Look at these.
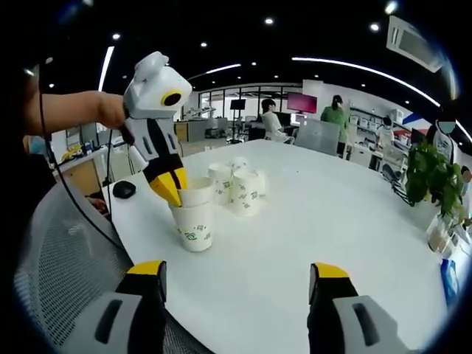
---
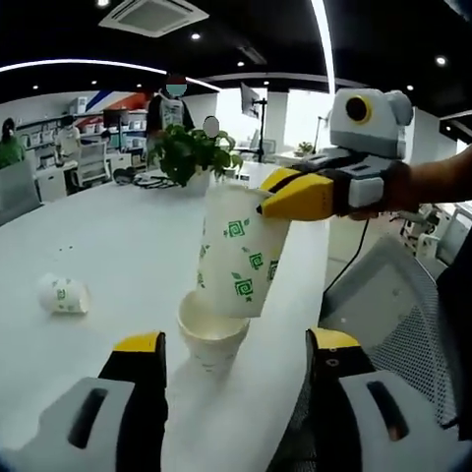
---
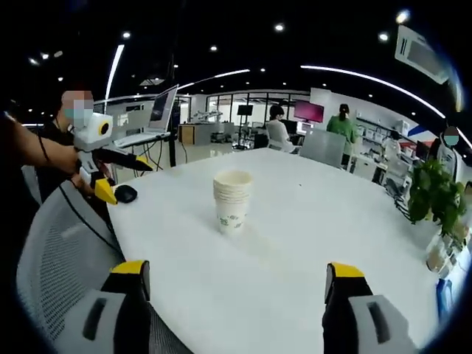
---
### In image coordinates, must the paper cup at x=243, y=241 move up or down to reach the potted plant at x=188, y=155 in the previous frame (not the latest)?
up

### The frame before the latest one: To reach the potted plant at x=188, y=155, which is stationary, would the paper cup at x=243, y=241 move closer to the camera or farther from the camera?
farther

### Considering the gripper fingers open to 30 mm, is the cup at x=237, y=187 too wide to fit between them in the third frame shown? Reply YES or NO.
YES

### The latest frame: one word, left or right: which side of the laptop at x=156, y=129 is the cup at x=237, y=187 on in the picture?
right

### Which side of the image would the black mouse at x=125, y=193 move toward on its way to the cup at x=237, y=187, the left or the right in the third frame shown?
right

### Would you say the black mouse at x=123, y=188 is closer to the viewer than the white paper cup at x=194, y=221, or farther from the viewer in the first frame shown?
farther

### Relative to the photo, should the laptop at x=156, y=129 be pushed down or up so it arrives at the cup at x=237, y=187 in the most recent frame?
down

